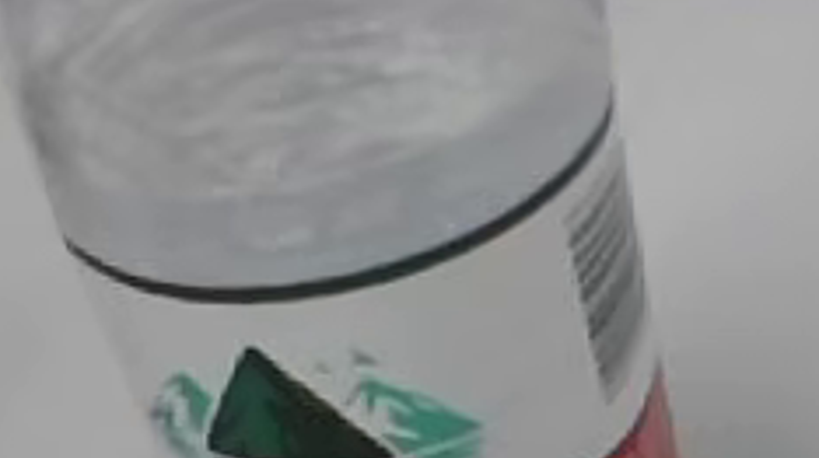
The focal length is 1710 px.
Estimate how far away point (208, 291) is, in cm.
17.3
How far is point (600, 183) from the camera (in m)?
0.185
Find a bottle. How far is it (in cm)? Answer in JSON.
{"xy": [295, 12], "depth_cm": 17.5}
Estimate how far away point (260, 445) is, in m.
0.184
